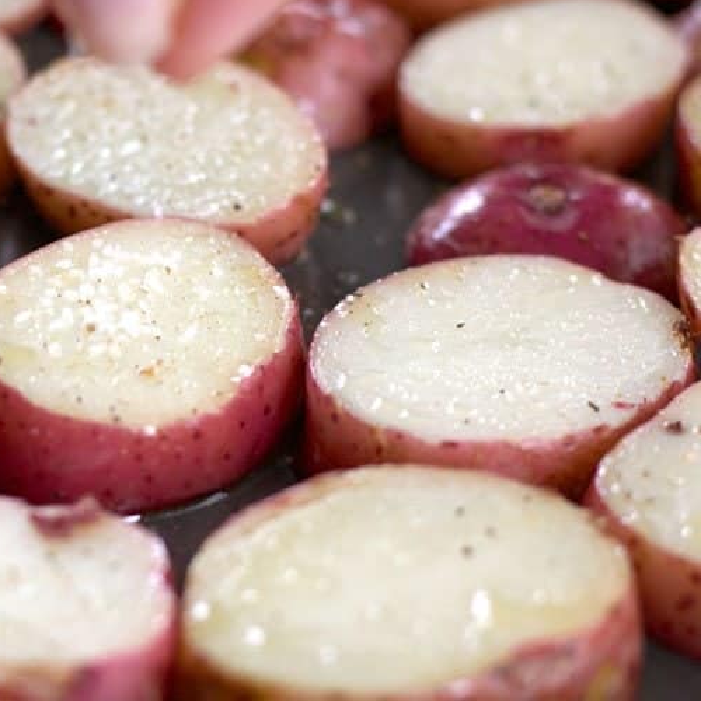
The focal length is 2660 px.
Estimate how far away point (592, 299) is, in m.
0.357
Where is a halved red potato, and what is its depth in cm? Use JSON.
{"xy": [124, 366], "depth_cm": 34.0}
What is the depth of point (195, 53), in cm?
30.5
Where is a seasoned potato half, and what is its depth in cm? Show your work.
Pixel: (491, 368)
Opposite edges: (309, 384), (690, 351)
Apparent size = √((690 - 309)² + (384 - 351)²) = 382 px
True size ≈ 5.0 cm
Depth = focal length × true size / apparent size = 2660 × 5.0 / 382 = 34.8 cm
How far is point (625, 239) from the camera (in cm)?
37.5
